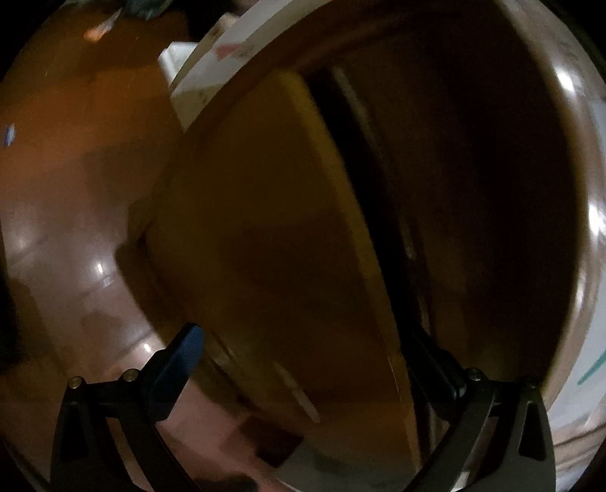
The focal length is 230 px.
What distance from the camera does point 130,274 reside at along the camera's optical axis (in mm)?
327

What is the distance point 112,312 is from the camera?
28.9cm

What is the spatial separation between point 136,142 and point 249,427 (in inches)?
26.63

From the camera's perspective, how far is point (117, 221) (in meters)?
0.315

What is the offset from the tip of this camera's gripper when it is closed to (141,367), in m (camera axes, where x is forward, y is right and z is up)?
(0.174, -0.282, -0.159)

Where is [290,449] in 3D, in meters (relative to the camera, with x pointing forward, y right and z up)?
(0.389, -0.026, -0.427)

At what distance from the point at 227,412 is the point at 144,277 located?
0.329 meters

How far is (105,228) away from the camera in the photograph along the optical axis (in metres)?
0.297

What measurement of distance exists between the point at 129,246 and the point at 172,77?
431 mm

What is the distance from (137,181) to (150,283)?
198 millimetres

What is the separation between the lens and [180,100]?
0.389 m

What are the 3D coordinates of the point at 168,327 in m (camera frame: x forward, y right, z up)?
(0.363, -0.243, -0.128)

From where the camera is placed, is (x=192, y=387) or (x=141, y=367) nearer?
(x=141, y=367)

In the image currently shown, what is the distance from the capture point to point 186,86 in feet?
1.189

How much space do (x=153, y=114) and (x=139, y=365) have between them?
517 millimetres

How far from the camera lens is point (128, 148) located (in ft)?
1.088

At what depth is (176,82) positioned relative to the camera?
0.368 meters

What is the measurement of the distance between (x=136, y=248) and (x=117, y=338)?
0.540 ft

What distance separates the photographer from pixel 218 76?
0.321 metres

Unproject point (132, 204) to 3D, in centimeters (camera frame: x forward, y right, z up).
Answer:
(34.0, -31.3, 9.9)

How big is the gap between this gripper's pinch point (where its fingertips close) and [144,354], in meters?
0.361
